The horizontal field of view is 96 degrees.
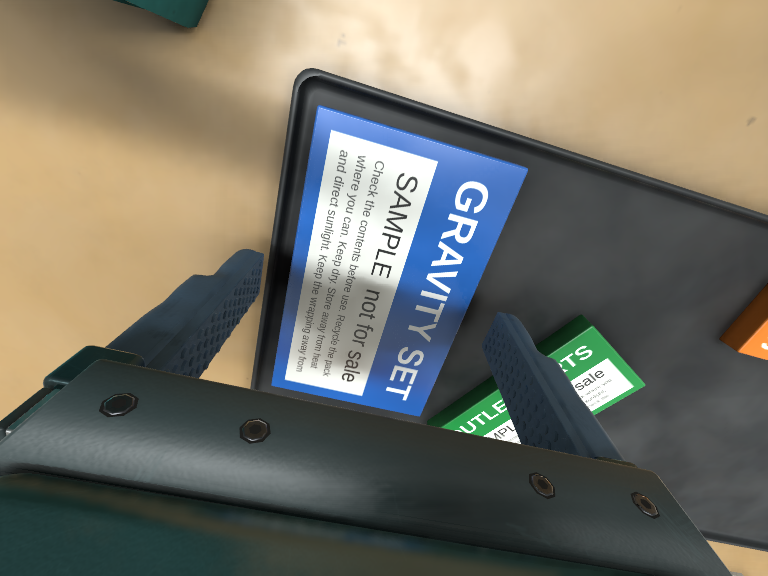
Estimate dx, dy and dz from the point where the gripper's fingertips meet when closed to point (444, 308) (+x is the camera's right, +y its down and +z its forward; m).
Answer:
(0.031, 0.003, 0.011)

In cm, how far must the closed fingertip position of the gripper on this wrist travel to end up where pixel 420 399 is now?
7.0

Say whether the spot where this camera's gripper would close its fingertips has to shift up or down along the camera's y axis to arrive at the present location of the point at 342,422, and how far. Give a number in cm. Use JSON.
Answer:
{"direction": "down", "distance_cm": 1.8}

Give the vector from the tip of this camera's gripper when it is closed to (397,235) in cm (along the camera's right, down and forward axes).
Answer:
(0.8, -2.9, -0.4)

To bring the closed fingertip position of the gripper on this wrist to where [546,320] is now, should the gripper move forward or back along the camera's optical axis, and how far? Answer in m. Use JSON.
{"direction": "forward", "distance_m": 0.030}

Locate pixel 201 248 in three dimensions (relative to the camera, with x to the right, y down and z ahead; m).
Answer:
(-0.091, -0.020, 0.171)

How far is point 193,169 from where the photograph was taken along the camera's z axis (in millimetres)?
154

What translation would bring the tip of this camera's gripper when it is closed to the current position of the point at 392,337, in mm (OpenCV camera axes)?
(6, 18, 19)

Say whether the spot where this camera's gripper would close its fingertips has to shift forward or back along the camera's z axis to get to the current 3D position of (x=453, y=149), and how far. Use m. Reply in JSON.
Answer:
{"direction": "back", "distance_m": 0.020}

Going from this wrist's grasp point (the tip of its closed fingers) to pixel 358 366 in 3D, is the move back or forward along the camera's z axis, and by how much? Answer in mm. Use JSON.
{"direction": "forward", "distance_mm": 27}

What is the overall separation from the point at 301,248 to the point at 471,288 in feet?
0.260

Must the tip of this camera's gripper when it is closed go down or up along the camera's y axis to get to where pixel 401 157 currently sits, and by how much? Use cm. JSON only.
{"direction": "up", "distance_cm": 5.7}

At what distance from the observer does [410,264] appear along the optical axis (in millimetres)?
154

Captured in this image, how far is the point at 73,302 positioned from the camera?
7.29 inches

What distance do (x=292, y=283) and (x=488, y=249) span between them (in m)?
0.090

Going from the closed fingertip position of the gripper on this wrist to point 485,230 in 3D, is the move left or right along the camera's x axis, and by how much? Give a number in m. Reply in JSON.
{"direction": "right", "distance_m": 0.045}

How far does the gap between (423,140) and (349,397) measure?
0.135 meters

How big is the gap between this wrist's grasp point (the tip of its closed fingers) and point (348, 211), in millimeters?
41

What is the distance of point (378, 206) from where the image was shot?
0.468ft

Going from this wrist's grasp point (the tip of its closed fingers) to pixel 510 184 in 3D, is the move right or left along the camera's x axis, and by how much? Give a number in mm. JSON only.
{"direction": "right", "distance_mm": 53}
